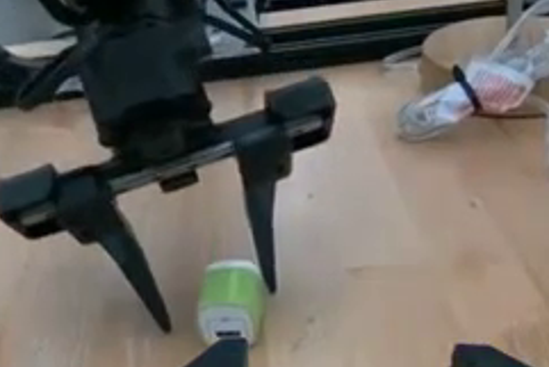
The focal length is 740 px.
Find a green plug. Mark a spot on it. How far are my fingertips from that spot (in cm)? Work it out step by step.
Where the fingertips would meet: at (346, 366), depth ≈ 10.9 cm
Green plug: at (228, 304), depth ≈ 35.8 cm
Ahead = object depth − fingertip depth = 35.8 − 10.9 = 24.9 cm
Right of the fingertips ≈ -3.3 cm
Down from the fingertips ≈ 1.2 cm
Straight-line distance = √(ahead² + right² + down²) = √(24.9² + (-3.3)² + 1.2²) = 25.1 cm
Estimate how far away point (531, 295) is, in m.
0.380
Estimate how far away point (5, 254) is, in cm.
46.5
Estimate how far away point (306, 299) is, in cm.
39.6
